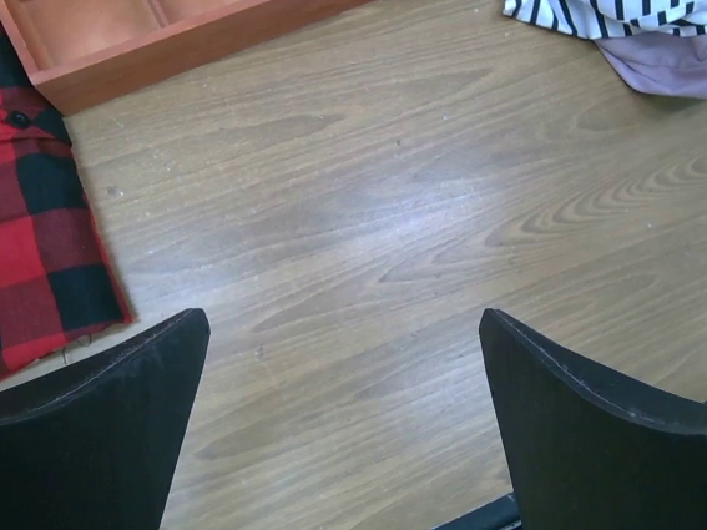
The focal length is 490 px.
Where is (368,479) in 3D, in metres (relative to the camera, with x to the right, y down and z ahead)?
(0.011, 0.155, 0.353)

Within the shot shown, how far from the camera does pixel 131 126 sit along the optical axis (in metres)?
0.352

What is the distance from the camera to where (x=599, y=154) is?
413mm

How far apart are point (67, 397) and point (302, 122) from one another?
1.044ft

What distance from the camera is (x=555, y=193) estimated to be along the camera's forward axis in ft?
1.318

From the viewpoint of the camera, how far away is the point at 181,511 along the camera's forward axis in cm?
33.0

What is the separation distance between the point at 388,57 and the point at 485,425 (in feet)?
0.982

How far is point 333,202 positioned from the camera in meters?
0.370

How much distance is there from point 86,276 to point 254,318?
0.112m

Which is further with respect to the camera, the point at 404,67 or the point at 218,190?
the point at 404,67

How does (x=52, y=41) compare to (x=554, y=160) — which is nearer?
(x=52, y=41)

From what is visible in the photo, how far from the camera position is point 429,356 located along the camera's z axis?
1.212ft

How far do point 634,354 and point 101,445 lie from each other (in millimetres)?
417

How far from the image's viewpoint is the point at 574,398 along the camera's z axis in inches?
3.32

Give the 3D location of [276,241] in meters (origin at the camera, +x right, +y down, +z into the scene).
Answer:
(-0.057, -0.017, 0.360)

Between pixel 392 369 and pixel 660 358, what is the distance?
0.760 feet

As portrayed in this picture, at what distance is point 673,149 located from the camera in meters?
0.427

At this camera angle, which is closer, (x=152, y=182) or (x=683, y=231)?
(x=152, y=182)

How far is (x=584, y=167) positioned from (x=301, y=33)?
25.9 centimetres

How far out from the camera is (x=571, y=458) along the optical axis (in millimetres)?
86

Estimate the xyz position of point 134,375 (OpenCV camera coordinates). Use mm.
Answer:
(-46, 23, 103)
